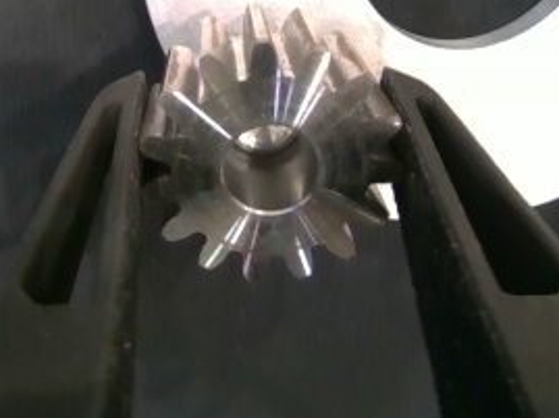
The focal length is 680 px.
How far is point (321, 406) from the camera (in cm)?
19.5
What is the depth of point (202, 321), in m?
0.183
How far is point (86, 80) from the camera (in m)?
0.156
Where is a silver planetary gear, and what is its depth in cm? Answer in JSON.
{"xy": [271, 117], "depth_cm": 10.1}
